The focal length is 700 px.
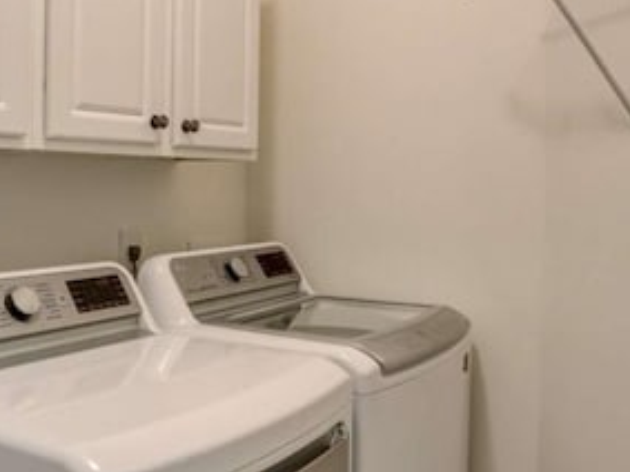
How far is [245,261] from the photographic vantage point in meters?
2.10

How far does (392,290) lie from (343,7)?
3.08 feet

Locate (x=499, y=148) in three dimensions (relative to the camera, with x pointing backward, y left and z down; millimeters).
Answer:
(-2019, -532, -259)

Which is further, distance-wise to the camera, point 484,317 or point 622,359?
point 484,317

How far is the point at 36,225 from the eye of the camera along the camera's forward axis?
71.3 inches

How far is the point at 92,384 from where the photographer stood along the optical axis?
1239mm

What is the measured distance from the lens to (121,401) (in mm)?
1130

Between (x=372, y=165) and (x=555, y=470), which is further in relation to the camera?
(x=372, y=165)

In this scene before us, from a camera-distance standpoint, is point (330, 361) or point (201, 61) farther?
point (201, 61)

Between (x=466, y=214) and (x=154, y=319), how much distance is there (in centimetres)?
95

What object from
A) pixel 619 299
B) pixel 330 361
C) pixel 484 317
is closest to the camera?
pixel 330 361

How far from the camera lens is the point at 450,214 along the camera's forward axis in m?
2.12

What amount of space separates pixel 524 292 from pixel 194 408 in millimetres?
1208

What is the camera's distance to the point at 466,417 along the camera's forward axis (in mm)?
1981

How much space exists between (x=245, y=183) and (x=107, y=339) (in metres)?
1.04

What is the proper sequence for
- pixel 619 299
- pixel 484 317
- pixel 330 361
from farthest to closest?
pixel 484 317 > pixel 619 299 > pixel 330 361

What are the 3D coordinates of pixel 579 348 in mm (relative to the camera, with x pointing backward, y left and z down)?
(-1813, -668, 279)

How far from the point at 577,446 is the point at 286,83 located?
4.67 feet

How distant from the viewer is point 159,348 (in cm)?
154

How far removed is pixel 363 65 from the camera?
2.24 meters

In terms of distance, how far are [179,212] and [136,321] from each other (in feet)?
2.10

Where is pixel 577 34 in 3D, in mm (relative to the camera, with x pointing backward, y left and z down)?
(-1697, -643, -498)

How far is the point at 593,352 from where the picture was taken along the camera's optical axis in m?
1.78
